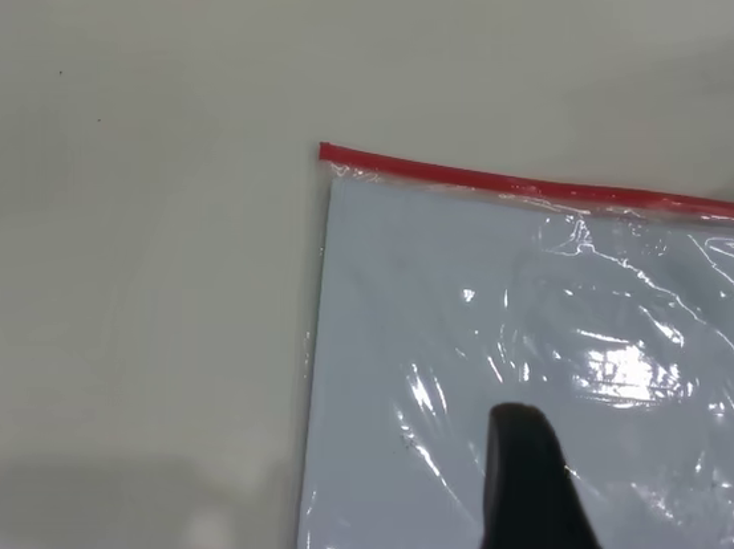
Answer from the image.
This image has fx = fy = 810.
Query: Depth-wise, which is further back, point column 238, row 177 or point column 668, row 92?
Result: Point column 668, row 92.
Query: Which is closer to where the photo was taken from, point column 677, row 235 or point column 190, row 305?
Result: Point column 190, row 305.
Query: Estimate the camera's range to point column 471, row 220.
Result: About 45.6 centimeters.
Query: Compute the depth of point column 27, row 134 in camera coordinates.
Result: About 40.9 centimeters.
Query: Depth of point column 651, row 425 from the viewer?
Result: About 43.2 centimeters.
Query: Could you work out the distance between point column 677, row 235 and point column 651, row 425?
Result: About 11.1 centimeters.
